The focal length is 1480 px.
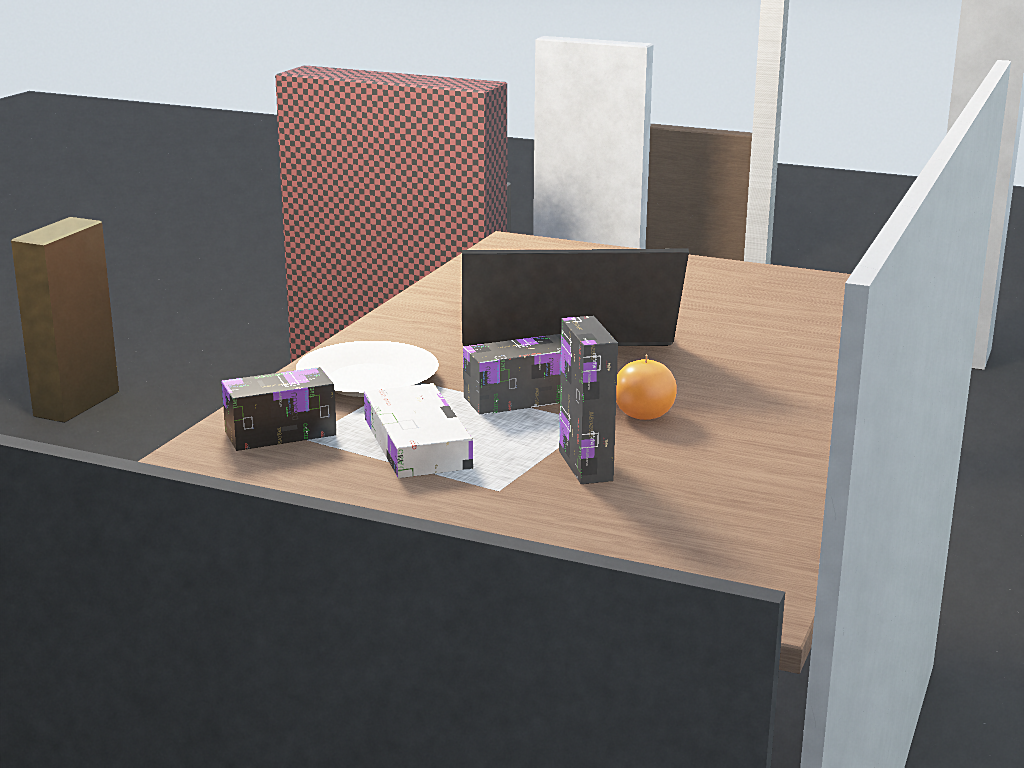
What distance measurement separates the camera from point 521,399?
190.3 cm

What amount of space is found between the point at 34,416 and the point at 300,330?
0.709 metres

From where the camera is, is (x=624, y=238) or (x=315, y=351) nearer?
(x=315, y=351)

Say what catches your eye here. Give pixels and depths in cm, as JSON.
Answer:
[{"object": "box", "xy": [512, 374], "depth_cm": 188.6}]

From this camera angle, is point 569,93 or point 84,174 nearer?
point 569,93

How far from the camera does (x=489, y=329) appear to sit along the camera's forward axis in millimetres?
2090

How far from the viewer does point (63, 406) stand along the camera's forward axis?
362.0cm

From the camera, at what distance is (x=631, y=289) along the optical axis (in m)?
2.032

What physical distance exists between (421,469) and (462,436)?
61 millimetres

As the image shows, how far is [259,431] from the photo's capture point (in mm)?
1787

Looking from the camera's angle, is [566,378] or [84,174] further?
[84,174]

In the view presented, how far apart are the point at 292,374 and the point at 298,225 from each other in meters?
2.047

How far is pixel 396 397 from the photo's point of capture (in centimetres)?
184.0

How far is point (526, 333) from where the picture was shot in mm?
2099

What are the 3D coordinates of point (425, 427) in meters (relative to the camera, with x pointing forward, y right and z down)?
(1.755, -0.102, 0.051)

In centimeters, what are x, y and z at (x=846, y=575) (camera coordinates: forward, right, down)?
(136.6, 30.8, 17.6)

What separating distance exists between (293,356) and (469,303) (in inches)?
78.56

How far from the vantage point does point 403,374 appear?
2009mm
